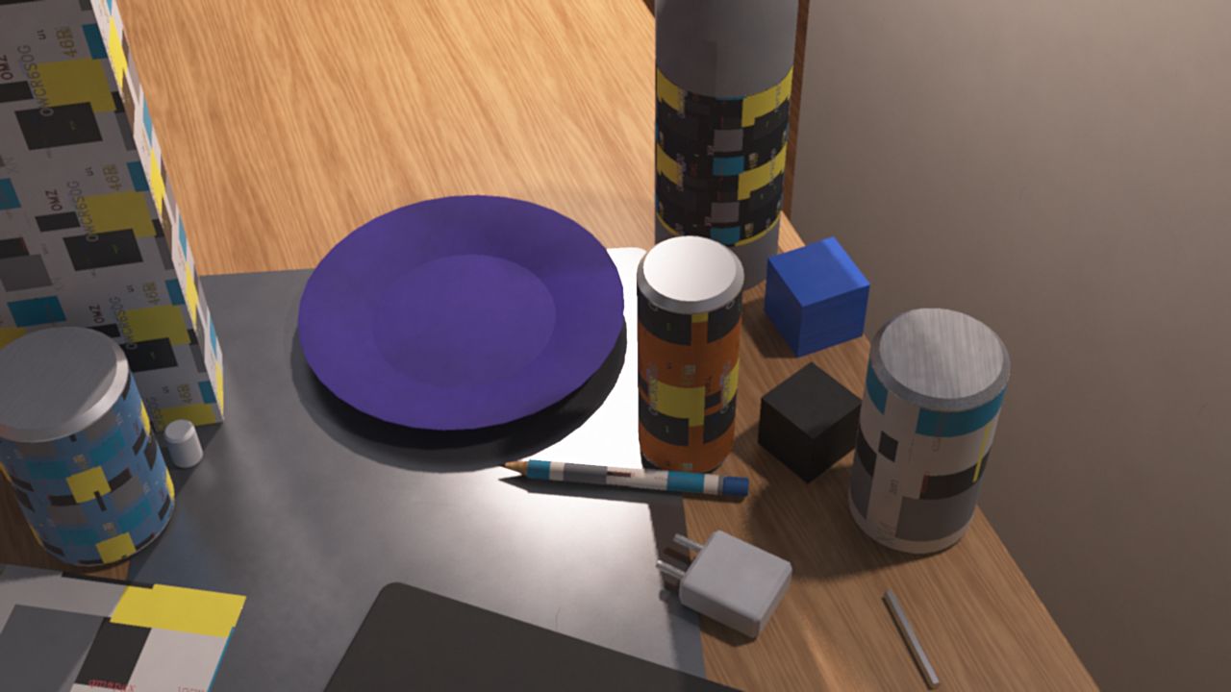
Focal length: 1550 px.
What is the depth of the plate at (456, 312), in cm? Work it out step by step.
True span ≈ 19.0 cm
Opposite edges: (299, 312), (623, 312)
Span in pixels = 623 - 299 = 324 px
Distance = focal length × true span / span in pixels = 1550 × 19.0 / 324 = 90.9 cm
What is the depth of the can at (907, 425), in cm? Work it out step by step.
True span ≈ 6.4 cm
Opposite edges: (860, 414), (990, 447)
Span in pixels = √((990 - 860)² + (447 - 414)²) = 134 px
Distance = focal length × true span / span in pixels = 1550 × 6.4 / 134 = 74.0 cm
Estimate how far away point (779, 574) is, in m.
0.774
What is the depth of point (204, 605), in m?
0.790
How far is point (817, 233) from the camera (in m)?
1.610
